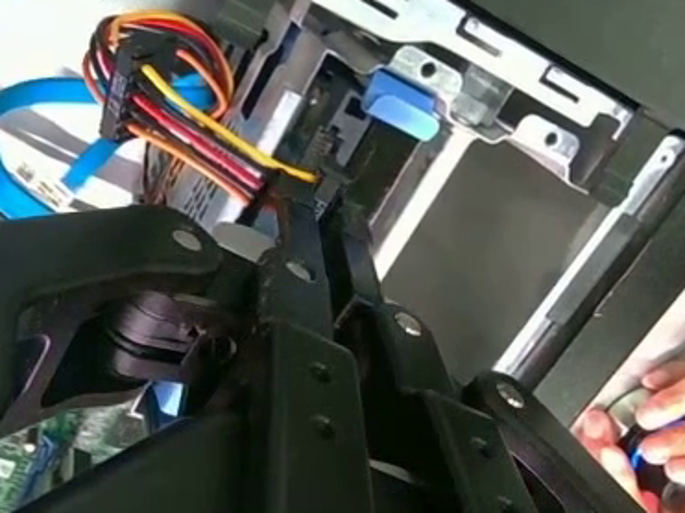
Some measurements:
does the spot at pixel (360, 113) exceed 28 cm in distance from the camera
No.
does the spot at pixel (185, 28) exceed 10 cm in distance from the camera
Yes.
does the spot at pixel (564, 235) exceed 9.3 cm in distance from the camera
Yes.
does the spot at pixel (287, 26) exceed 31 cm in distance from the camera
No.
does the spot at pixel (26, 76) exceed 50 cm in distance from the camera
No.
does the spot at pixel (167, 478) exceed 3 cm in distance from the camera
Yes.
